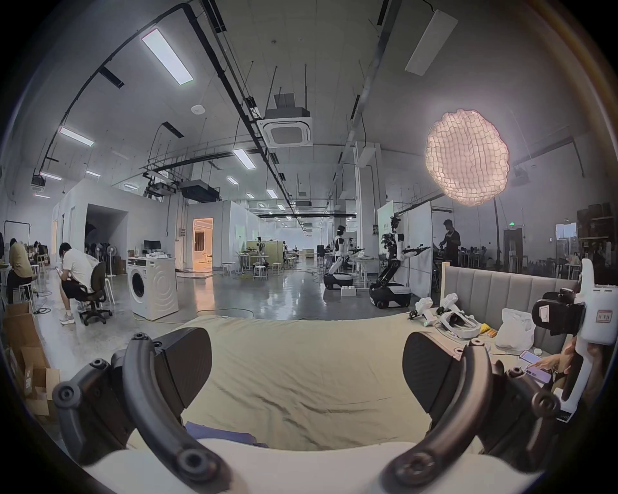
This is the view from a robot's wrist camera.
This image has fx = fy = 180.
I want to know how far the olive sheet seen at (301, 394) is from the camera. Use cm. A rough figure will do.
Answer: Its depth is about 50cm.
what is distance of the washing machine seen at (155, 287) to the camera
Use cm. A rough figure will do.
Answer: Looks like 184cm.
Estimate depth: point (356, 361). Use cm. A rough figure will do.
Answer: Approximately 70cm.
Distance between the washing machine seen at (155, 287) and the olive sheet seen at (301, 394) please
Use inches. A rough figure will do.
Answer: 96in
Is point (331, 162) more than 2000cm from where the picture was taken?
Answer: No.
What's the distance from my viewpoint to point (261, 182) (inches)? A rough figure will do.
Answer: About 301in.
